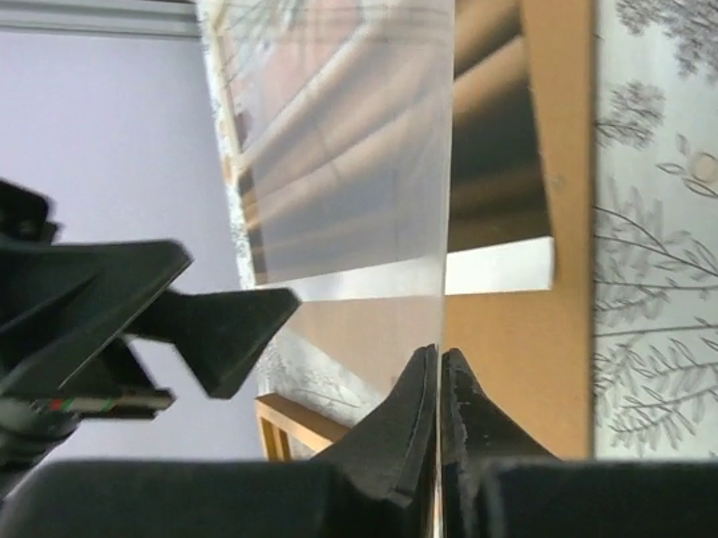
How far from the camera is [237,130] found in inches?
20.24

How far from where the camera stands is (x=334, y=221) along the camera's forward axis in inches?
13.65

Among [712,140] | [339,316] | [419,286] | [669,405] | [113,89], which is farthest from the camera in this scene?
[113,89]

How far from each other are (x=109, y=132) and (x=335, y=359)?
39.3 cm

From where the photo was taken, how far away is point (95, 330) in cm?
24.2

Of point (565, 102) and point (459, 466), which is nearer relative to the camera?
point (459, 466)

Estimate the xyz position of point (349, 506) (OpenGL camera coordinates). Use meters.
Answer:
(-0.001, -0.016, -0.039)

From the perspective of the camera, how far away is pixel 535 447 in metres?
0.08

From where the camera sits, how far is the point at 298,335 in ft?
1.50

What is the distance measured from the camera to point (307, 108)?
35.6cm

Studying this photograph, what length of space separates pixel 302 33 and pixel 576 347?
0.26m

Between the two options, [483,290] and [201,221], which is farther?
[201,221]

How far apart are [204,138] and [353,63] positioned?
0.41m

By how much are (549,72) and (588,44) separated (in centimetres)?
1.5

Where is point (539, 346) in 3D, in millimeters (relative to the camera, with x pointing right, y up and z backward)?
(62, -26, -190)

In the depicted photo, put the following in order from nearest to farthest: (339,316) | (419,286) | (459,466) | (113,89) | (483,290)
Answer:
1. (459,466)
2. (483,290)
3. (419,286)
4. (339,316)
5. (113,89)

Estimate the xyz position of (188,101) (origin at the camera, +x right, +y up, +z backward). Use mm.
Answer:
(-181, 181, -661)

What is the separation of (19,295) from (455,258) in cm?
18.3

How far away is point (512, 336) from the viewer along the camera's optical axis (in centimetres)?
20.3

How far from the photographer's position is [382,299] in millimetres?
302

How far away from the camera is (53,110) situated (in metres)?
0.61

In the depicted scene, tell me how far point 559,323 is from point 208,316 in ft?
0.72

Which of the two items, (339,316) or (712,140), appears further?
(339,316)
